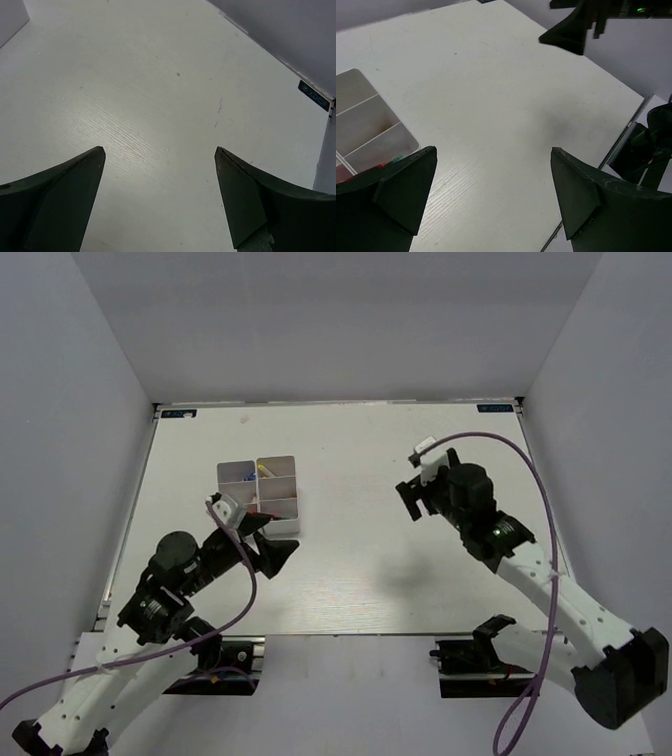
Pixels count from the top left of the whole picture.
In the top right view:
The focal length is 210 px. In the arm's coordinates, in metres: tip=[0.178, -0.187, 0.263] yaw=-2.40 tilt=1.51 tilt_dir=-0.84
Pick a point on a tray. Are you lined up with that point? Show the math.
Tray: at (368, 125)
Spot straight below the gripper: (461, 222)
Error right in the image ~ -0.180 m
Error up in the image ~ 0.131 m
Image right, in the arm's axes = (cos(yaw), sin(yaw)) = (cos(-2.40), sin(-2.40)) = (-0.737, -0.675)
Image up, in the arm's axes = (-sin(yaw), cos(yaw)) = (0.675, -0.737)
Move = error right * image right + error up * image up = -0.180 * (-0.737, -0.675) + 0.131 * (0.675, -0.737) = (0.221, 0.025) m
New position = tip + move = (0.178, -0.187) + (0.221, 0.025) = (0.399, -0.162) m
Length of the move = sqrt(0.221**2 + 0.025**2) = 0.222 m
Lined up (within 0.02 m)? 0.222 >= 0.02, so no
